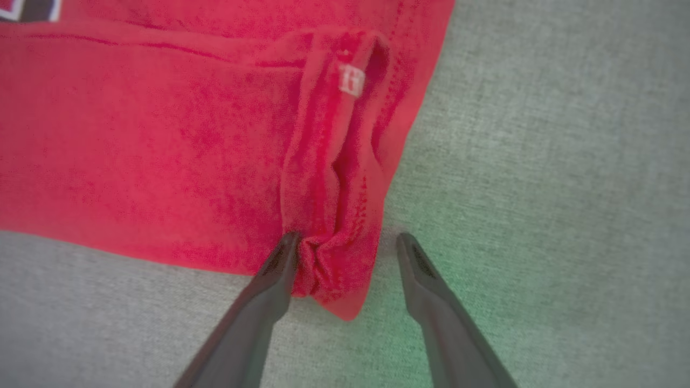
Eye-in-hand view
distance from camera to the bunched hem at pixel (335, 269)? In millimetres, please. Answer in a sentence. In this image, the depth of the bunched hem at pixel (335, 269) is roughly 96 mm.
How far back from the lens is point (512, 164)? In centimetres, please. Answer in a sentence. Looking through the camera, point (512, 164) is about 9.9 cm away.
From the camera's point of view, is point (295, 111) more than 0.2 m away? No.
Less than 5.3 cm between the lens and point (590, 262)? No.
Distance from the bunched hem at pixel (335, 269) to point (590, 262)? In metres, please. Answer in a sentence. Going straight from point (590, 262) to the bunched hem at pixel (335, 269) covers 0.101 m.
